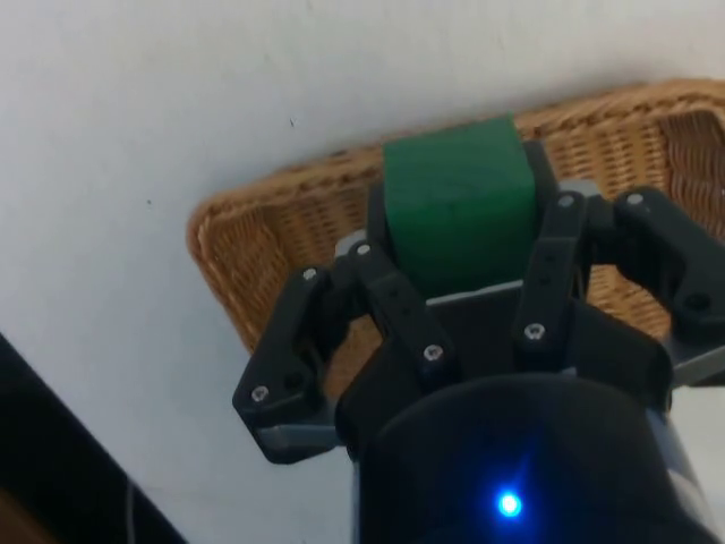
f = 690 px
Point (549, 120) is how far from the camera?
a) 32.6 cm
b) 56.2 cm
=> a
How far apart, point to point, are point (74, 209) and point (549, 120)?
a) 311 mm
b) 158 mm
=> a
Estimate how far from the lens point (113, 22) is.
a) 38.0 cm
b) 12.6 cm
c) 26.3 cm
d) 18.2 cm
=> a
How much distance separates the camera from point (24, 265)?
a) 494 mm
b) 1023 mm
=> a
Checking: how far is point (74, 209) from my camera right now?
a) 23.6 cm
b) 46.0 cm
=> b
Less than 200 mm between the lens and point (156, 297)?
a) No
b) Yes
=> a
